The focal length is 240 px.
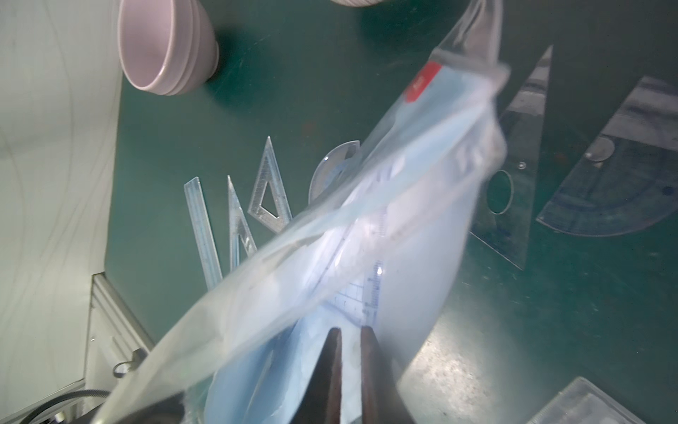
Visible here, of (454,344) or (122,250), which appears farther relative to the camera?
(122,250)

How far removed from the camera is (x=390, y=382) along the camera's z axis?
68 millimetres

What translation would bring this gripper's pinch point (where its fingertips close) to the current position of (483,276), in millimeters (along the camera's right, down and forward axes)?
(97, -3, 77)

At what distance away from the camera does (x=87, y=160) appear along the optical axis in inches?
16.72

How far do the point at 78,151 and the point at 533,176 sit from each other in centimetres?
64.6

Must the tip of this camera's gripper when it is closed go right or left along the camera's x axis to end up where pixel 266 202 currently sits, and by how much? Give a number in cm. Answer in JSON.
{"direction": "left", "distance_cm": 9.3}

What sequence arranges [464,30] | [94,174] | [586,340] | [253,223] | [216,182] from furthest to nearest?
1. [94,174]
2. [216,182]
3. [253,223]
4. [464,30]
5. [586,340]

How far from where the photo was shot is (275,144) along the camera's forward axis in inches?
10.16

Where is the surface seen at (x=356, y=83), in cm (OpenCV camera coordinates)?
(0.8, -10.2, 21.1)

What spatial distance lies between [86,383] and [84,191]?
0.464 metres

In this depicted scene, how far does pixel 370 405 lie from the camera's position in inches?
2.44

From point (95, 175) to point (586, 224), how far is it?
687mm

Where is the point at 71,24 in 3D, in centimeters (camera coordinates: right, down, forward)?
(-41.2, -25.1, 35.3)

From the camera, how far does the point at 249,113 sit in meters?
0.274

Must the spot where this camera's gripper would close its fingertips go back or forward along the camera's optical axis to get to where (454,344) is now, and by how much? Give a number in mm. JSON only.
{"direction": "forward", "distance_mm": 88}

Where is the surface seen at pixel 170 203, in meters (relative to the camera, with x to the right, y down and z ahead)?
(-0.272, -0.004, 0.363)

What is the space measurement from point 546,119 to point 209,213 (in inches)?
14.21

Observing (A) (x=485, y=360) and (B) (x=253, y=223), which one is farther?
(B) (x=253, y=223)

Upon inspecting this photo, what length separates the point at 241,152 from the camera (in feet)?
0.931

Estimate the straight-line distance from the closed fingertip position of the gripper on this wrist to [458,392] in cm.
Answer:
14.7

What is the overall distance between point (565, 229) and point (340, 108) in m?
0.187

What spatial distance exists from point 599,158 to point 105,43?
0.635m

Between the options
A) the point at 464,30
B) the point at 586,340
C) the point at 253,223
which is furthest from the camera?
the point at 253,223

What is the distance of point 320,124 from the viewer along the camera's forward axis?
9.08 inches

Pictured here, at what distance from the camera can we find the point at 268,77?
259 millimetres

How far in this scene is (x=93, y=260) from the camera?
1.635 ft

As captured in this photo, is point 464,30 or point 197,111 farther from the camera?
point 197,111
